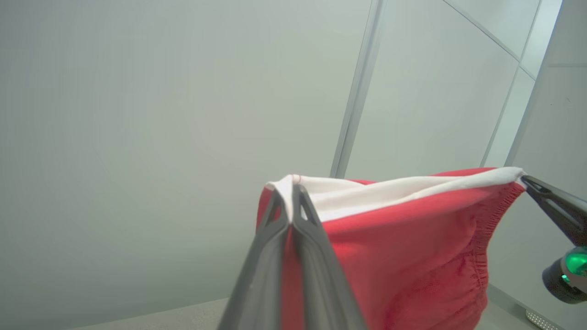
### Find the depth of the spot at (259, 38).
Around 16.5 in.

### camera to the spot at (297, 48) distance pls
It's about 17.9 in away.

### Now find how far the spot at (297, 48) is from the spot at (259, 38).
roughly 3.2 in

